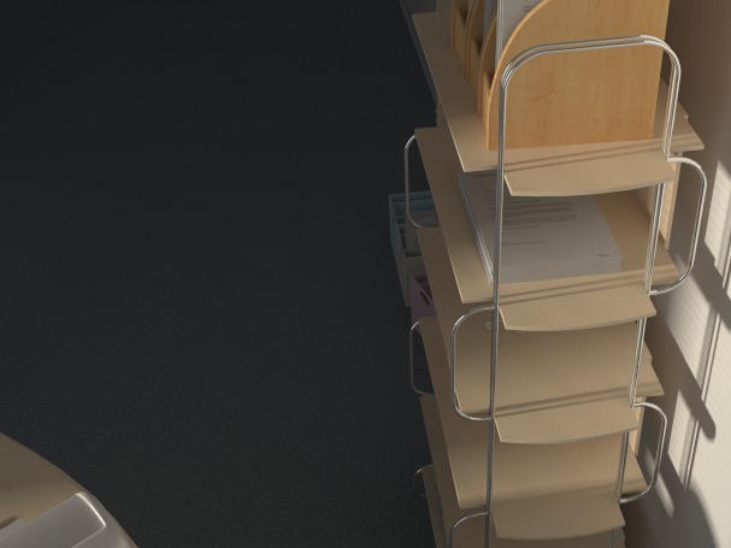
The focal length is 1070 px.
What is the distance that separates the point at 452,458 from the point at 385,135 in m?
2.41

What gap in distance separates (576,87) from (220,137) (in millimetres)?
2997

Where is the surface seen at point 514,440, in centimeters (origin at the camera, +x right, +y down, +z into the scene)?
(25, 28, 182)

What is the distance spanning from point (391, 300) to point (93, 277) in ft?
3.44

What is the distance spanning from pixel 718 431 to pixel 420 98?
2.92 meters

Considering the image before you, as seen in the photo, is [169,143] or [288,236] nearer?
[288,236]

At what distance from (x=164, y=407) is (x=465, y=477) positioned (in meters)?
1.33

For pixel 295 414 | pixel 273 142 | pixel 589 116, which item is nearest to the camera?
pixel 589 116

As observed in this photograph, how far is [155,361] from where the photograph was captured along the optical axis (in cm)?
332

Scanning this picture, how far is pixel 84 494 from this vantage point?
1742 mm

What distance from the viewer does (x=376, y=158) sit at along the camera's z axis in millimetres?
4205

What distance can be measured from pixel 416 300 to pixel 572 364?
138 centimetres

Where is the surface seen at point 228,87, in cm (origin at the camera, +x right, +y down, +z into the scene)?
(-62, -84, 474)

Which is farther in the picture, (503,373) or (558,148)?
(503,373)

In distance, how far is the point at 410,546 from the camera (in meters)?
2.74

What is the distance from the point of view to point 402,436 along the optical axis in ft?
9.94

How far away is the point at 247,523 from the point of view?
2807mm

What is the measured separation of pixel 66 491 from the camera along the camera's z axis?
1953 millimetres

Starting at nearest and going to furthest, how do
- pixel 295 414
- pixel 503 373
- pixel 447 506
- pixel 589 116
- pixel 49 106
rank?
pixel 589 116
pixel 503 373
pixel 447 506
pixel 295 414
pixel 49 106

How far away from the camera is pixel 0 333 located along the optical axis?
345 cm

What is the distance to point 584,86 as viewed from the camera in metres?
1.55

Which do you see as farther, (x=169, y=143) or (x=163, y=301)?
(x=169, y=143)

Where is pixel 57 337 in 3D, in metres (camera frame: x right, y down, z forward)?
(-1.00, 0.21, 3.42)
